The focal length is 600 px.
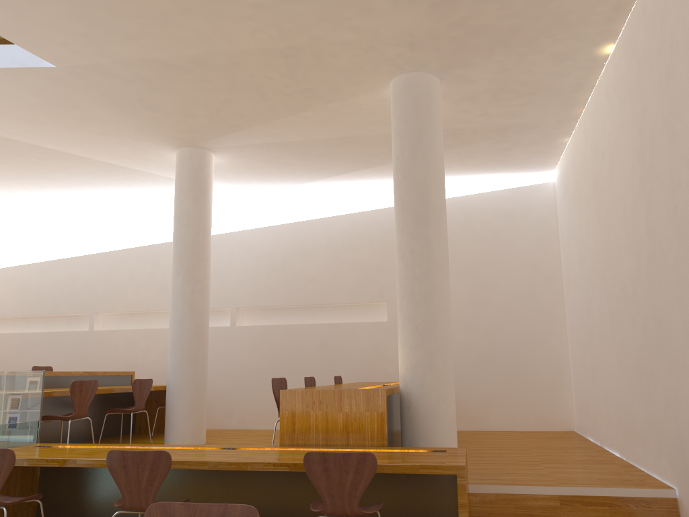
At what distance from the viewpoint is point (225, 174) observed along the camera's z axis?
768cm

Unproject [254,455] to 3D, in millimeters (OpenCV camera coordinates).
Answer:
(-553, 1212, 3676)

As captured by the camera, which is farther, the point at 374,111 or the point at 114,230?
the point at 114,230

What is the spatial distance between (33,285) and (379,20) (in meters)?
7.22

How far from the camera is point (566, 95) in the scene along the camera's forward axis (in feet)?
17.6

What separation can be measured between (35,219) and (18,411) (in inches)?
222

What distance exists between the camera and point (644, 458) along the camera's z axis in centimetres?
430

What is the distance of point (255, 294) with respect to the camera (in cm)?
829

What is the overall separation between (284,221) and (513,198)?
316cm

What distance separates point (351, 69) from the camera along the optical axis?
494 cm

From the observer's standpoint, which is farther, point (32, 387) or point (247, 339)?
point (247, 339)

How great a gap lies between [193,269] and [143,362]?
2.65 meters

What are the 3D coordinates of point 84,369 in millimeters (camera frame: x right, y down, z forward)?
(-3757, 1609, 8619)

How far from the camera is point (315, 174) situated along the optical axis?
7.61 metres

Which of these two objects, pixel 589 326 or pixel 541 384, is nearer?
pixel 589 326

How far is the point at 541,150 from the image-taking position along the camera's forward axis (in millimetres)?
6851

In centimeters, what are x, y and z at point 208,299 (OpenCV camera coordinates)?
(-151, 46, 661)

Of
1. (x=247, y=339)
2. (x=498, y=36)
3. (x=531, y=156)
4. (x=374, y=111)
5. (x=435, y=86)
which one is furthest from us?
(x=247, y=339)

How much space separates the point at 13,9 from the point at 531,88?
4.10 m

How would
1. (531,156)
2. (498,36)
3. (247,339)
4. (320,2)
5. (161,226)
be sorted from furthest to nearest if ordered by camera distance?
(161,226)
(247,339)
(531,156)
(498,36)
(320,2)

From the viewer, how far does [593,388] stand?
19.5 feet

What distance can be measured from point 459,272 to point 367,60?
370 cm

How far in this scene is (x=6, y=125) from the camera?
6.44m
